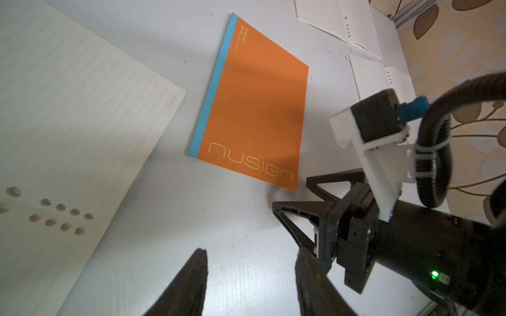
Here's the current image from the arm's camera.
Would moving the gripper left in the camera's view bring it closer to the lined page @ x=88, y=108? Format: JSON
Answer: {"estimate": "yes"}
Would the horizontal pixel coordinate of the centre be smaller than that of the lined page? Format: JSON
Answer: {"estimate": "no"}
